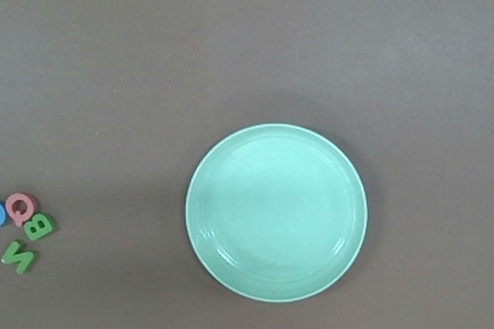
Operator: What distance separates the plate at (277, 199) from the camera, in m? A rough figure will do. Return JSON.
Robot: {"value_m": 0.59}
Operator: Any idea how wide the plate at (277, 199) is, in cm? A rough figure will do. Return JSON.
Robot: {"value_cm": 20}
